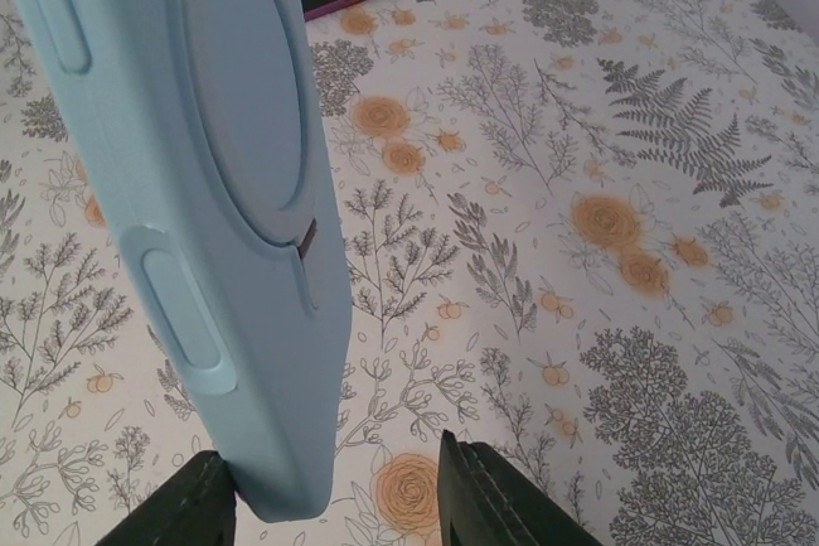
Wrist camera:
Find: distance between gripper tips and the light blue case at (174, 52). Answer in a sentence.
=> Measured at the fingertips, my distance to the light blue case is 72 millimeters.
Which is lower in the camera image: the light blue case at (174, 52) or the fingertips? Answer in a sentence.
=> The fingertips are lower in the camera image.
